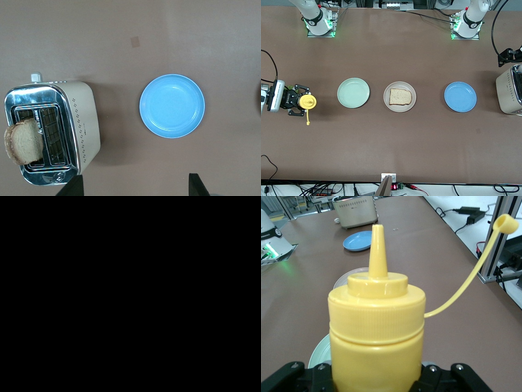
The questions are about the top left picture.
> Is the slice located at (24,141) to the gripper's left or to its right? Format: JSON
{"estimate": "left"}
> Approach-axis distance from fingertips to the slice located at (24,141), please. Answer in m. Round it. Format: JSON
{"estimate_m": 0.23}
